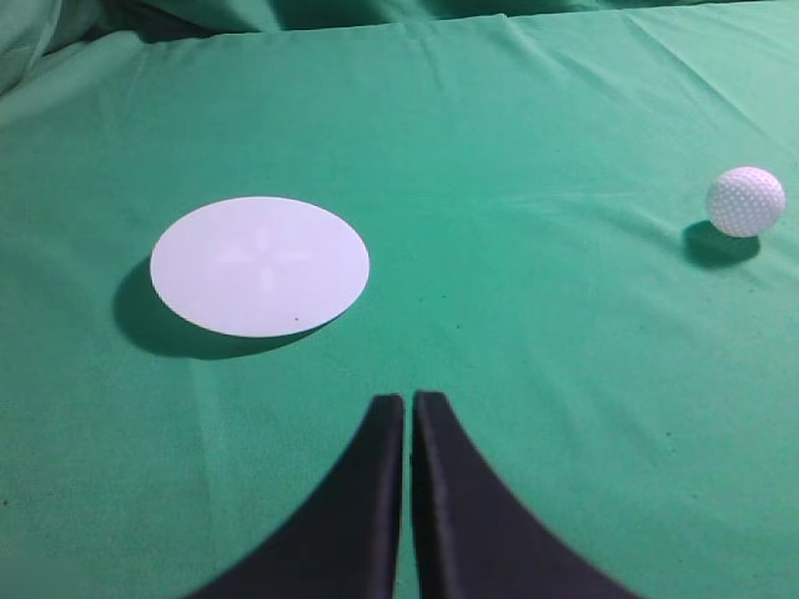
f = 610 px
Teleop check — nudging the hand 5 inches forward, would it still be short of the ball at pixel (745, 202)? Write 1 for yes and 0 for no. 1
my fingertips and the white round plate at pixel (259, 266): how far apart? About 9.5 inches from the white round plate at pixel (259, 266).
The ball at pixel (745, 202) is on the left or the right of the end effector? I'm going with right.
